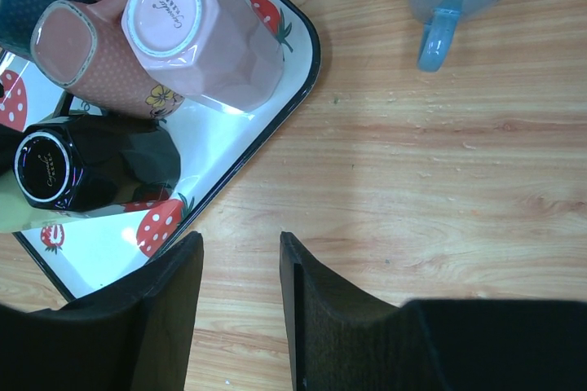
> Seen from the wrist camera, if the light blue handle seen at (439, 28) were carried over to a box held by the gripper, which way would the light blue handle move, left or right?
left
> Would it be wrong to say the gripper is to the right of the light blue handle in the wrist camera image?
yes
